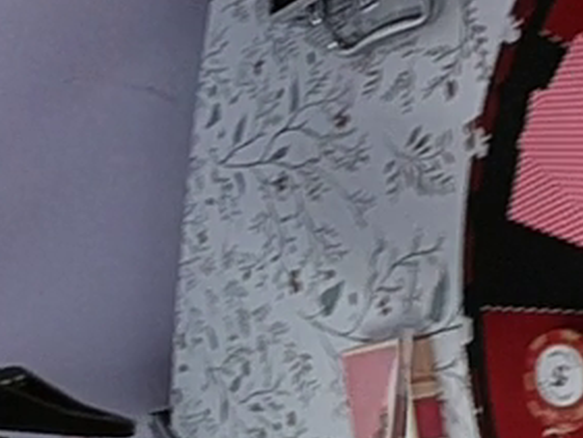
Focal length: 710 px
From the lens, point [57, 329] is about 75.3 centimeters away.
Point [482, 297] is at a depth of 34.4 centimeters.
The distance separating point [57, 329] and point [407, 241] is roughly 49.3 centimeters.
